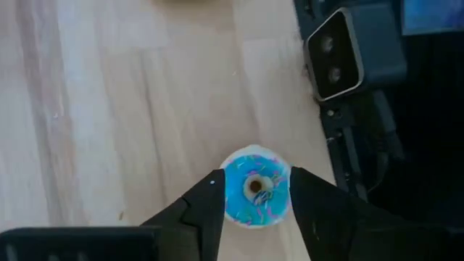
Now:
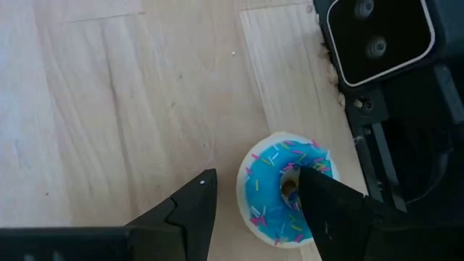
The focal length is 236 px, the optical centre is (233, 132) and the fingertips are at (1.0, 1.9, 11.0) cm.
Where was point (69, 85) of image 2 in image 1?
[119, 98]
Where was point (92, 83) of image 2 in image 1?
[134, 96]
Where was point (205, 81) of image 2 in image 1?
[213, 94]
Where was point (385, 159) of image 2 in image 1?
[351, 155]
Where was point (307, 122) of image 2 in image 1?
[289, 126]
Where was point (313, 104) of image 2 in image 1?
[295, 112]
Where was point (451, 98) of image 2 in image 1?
[384, 114]
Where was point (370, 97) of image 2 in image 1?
[340, 108]
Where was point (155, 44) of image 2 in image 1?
[177, 67]
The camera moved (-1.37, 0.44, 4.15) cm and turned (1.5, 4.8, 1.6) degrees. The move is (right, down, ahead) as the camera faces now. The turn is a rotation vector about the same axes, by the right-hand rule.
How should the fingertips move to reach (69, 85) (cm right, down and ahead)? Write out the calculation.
Match in image 1: (119, 98)
Lens distortion: small
Corrected for the turn = (119, 98) rotated by (-1.5, -4.8, -1.6) degrees = (93, 106)
Shift in x = 93 - 69 = 24 px
Pixels from centre = 93 - 233 = -140 px
Depth = (focal length * move right - pixels from centre * move ahead) / shift = (236 * (-1.37) - (-140) * 4.15) / 24 = (-323.32 - (-581)) / 24 = 257.68 / 24 = 10.7 cm
Right of the camera ~ -7.6 cm
Down from the camera ~ -2.2 cm
From the fingertips = (right, down, depth) - fingertips = (-7.6, -2.2, 10.7) - (1.0, 1.9, 11.0) = (-8.6, -4.1, -0.3) cm
Between the fingers? no
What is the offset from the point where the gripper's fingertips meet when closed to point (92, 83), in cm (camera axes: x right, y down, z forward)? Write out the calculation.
Match in image 1: (134, 96)
Lens distortion: small
Corrected for the turn = (134, 96) rotated by (-1.5, -4.8, -1.6) degrees = (109, 104)
Shift in y = 104 - 83 = 21 px
Pixels from centre = 104 - 132 = -28 px
Depth = (focal length * move down - pixels from centre * move ahead) / shift = (236 * 0.44 - (-28) * 4.15) / 21 = (103.84 - (-116.2)) / 21 = 220.04 / 21 = 10.5 cm
Right of the camera ~ -6.4 cm
Down from the camera ~ -2.3 cm
From the fingertips = (right, down, depth) - fingertips = (-6.4, -2.3, 10.5) - (1.0, 1.9, 11.0) = (-7.4, -4.2, -0.5) cm
Between the fingers? no
